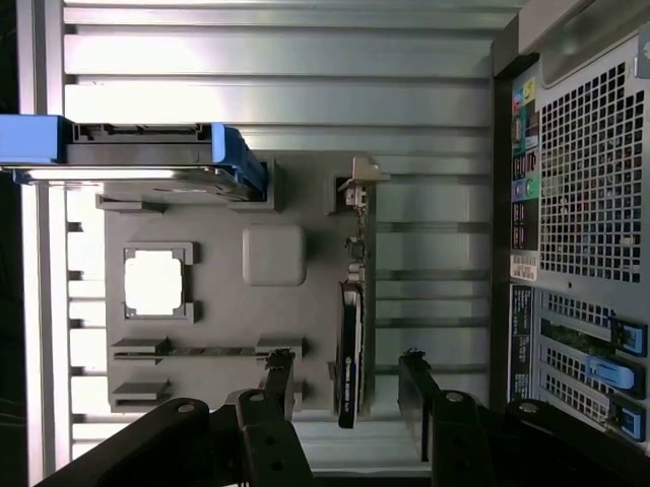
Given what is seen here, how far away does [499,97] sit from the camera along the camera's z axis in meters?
0.309

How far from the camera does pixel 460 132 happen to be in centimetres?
32.6

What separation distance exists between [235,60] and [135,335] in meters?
0.236

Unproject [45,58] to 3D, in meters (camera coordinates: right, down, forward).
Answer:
(-0.227, -0.155, 0.321)

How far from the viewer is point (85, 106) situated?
32.4 centimetres

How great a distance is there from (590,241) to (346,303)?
144 mm

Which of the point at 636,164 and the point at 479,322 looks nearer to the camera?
the point at 636,164

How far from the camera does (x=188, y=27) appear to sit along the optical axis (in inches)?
12.70

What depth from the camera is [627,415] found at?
7.68 inches

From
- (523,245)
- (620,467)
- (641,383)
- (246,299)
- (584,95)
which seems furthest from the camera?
(246,299)

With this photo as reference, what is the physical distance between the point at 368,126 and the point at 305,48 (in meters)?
0.082

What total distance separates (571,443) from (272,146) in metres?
0.288

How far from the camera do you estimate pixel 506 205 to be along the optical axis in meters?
0.313

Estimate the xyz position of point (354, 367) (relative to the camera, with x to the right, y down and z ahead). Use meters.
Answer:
(0.019, 0.075, 0.251)

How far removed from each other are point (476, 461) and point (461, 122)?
299 millimetres

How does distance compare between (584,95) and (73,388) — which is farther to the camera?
(73,388)

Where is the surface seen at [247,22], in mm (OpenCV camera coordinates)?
(-62, -184, 322)

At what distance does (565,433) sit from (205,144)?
6.26 inches

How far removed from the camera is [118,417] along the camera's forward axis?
333 millimetres

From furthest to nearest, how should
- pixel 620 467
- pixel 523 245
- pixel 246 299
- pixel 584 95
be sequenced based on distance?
pixel 246 299 > pixel 523 245 > pixel 584 95 > pixel 620 467

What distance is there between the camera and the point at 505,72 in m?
0.298

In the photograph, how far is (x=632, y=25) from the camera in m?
0.191

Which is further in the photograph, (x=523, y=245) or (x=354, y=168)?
(x=523, y=245)
